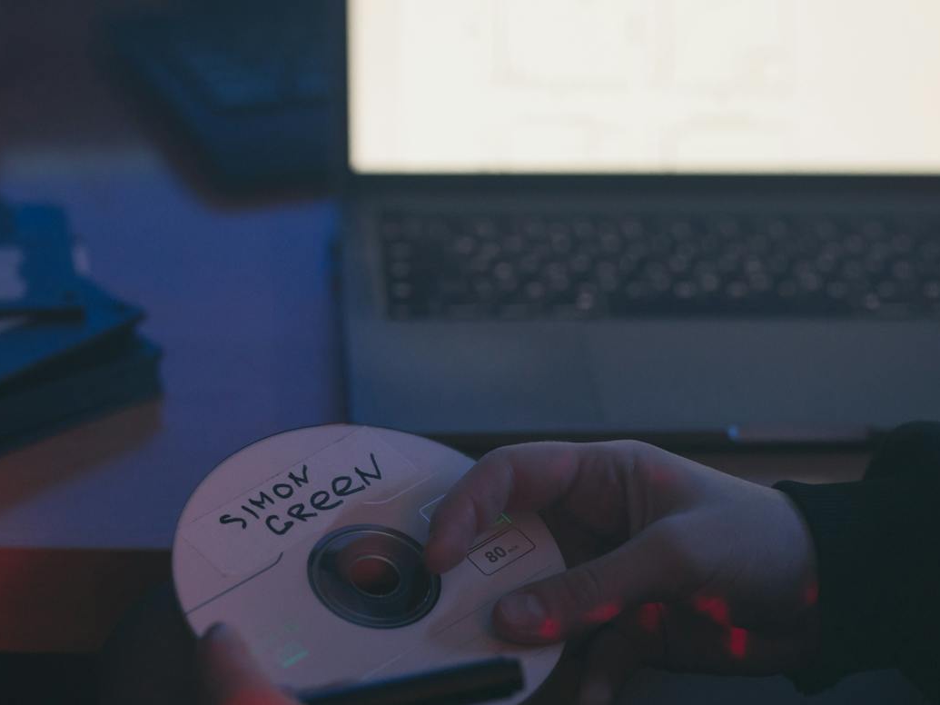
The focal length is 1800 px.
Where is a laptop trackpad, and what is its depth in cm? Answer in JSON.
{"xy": [780, 377], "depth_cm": 64.5}
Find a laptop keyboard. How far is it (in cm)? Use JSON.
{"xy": [734, 265], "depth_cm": 69.5}
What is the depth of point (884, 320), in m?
0.677
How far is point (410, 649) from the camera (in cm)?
52.8
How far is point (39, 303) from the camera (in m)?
0.610
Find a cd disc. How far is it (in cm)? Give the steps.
Location: (351, 563)
Edge pixels: (181, 515), (558, 644)
Span in pixels = √((558 − 181)² + (644 − 515)²) = 398 px
Physical span ≈ 12.0 cm
Distance = focal length × physical span / span in pixels = 1800 × 12.0 / 398 = 54.3 cm
